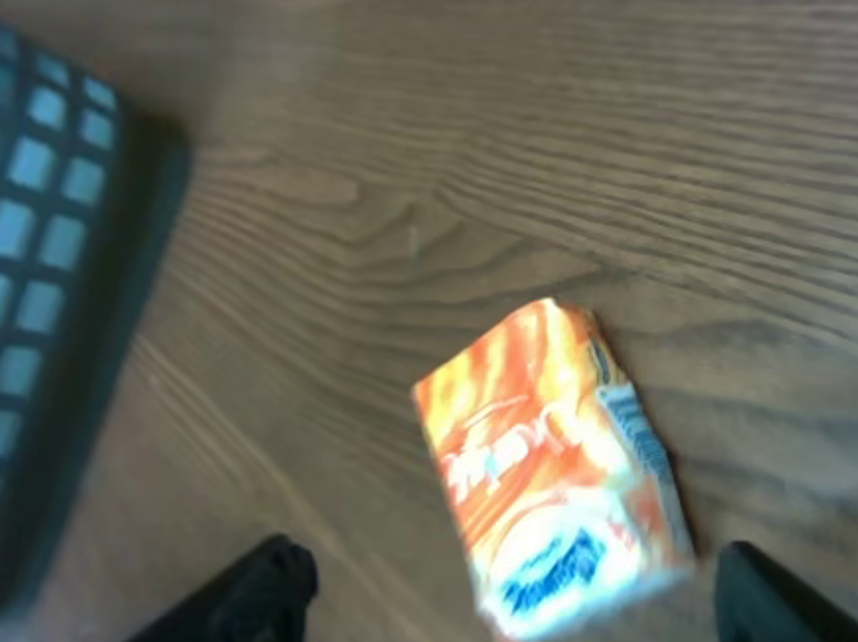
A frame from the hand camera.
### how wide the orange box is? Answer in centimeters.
roughly 5.5 cm

